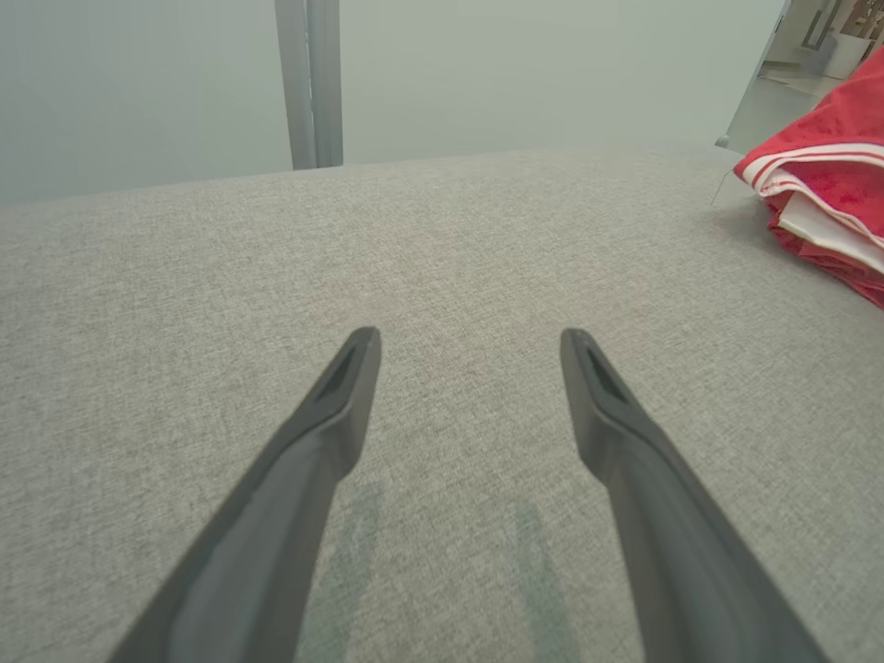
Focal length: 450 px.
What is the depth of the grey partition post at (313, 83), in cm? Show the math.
Actual size ≈ 7.2 cm
Opposite edges: (282, 85), (339, 83)
Size in the image = √((339 - 282)² + (85 - 83)²) = 57 px
Distance = focal length × actual size / size in the image = 450 × 7.2 / 57 = 56.8 cm
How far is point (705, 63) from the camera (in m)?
0.934
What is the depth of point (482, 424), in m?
0.157
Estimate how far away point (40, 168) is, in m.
0.462
